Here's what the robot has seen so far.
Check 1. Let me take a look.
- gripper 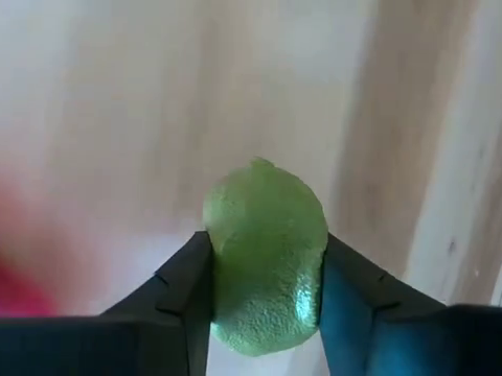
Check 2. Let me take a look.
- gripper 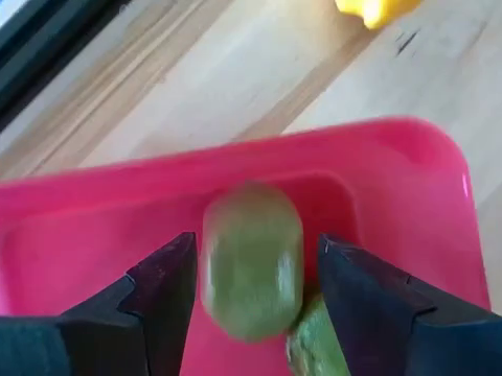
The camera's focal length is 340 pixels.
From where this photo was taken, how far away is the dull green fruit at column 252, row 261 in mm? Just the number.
114
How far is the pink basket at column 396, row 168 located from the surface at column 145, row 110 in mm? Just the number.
118
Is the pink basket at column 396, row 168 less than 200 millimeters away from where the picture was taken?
Yes
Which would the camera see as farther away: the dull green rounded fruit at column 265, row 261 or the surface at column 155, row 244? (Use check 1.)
surface at column 155, row 244
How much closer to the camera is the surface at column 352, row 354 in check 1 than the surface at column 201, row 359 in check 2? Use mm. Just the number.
79
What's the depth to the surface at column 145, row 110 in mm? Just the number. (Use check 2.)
156
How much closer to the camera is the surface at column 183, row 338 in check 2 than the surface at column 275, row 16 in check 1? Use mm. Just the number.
69
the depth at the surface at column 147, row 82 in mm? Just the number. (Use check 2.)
157
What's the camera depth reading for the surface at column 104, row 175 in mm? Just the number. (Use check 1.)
158
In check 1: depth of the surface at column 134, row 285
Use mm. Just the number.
164
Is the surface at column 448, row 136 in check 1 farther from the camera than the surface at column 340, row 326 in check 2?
Yes
